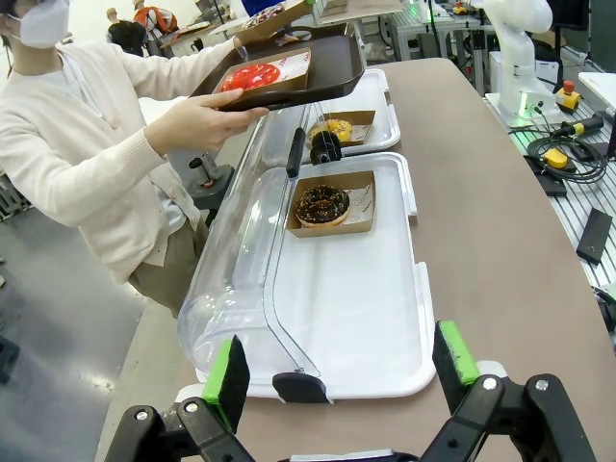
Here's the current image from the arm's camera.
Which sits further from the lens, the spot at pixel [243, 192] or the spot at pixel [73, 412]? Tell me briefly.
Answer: Looks like the spot at pixel [73, 412].
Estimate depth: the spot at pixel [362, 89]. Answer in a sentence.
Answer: I'd estimate 91.1 centimetres.
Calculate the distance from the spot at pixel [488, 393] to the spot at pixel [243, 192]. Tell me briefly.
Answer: About 33.8 centimetres, straight-line.
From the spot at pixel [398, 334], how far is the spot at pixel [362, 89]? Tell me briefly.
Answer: About 72.8 centimetres apart.
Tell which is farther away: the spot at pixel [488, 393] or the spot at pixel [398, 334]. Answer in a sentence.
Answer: The spot at pixel [398, 334] is the more distant one.
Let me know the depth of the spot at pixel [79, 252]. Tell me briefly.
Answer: About 239.7 centimetres from the camera.
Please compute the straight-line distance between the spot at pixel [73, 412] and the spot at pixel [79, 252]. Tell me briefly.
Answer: Approximately 140.4 centimetres.
